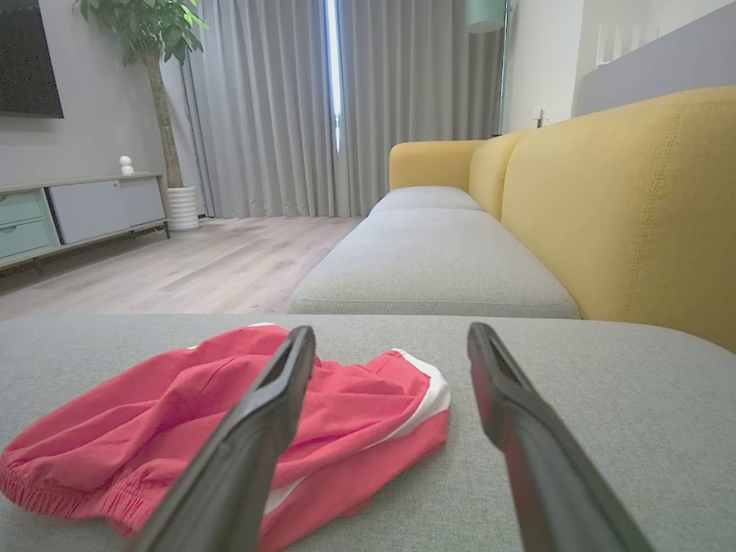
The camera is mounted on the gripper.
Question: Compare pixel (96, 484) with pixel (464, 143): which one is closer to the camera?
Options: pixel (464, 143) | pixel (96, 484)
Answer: pixel (96, 484)

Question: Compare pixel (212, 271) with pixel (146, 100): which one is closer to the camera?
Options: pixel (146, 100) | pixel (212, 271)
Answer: pixel (212, 271)

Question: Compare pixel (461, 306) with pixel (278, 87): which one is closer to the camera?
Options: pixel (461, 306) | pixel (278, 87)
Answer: pixel (461, 306)

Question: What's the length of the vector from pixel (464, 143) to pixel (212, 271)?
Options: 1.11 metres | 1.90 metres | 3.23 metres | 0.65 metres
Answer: 1.90 metres

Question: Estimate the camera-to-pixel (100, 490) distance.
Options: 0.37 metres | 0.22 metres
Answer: 0.22 metres

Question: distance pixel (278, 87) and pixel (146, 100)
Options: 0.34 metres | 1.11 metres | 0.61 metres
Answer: 1.11 metres

